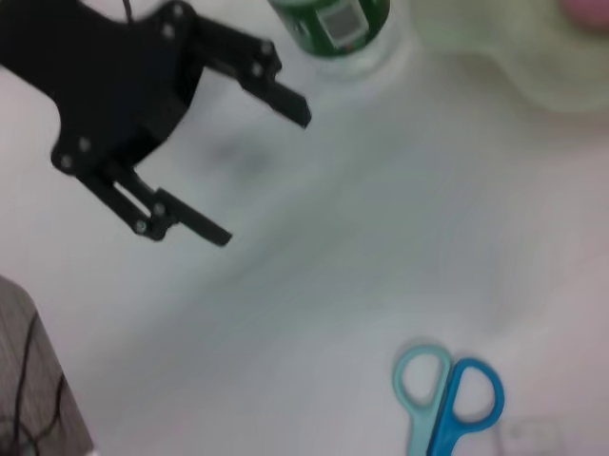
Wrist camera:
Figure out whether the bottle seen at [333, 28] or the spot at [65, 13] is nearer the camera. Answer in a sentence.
It looks like the spot at [65, 13] is nearer.

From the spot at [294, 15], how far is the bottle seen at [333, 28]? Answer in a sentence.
It's about 2.2 cm.

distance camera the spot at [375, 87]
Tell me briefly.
About 33.5 cm from the camera.

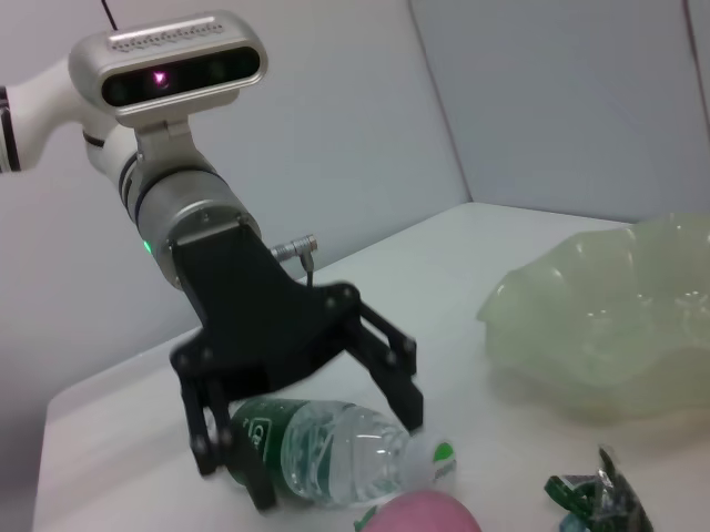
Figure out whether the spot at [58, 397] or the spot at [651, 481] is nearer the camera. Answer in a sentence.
It looks like the spot at [651, 481] is nearer.

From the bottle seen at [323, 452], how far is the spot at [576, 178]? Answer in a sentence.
It's about 46.0 cm.

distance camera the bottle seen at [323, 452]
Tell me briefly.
About 39.4 cm from the camera.

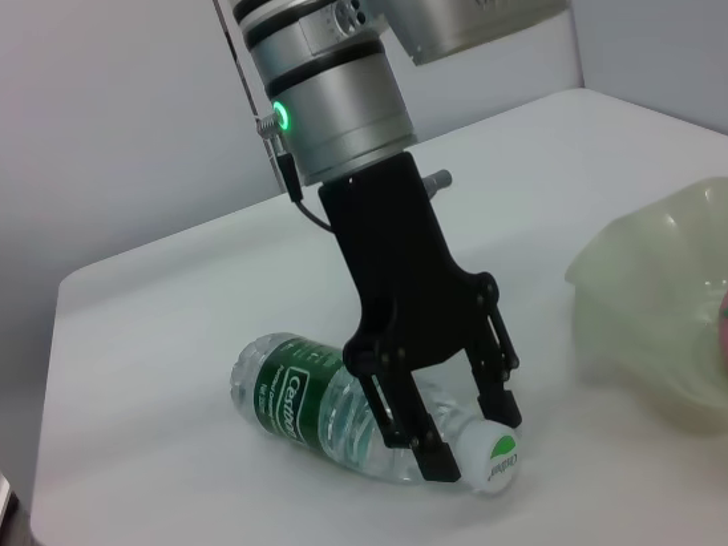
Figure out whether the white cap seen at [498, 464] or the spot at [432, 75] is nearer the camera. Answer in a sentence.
It looks like the white cap seen at [498, 464] is nearer.

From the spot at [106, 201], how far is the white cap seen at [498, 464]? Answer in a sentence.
It's about 58.3 cm.

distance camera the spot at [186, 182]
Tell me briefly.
About 84.8 cm from the camera.

